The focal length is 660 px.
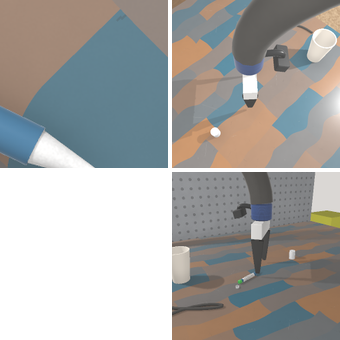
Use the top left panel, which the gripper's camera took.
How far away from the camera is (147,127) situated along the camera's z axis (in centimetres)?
17.7

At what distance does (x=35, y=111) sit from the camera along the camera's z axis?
7.09 inches

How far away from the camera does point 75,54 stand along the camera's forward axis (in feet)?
0.57

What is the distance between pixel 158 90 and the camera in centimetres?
17.4

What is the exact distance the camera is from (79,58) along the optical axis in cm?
17.5

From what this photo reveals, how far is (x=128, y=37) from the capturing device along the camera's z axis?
0.17m
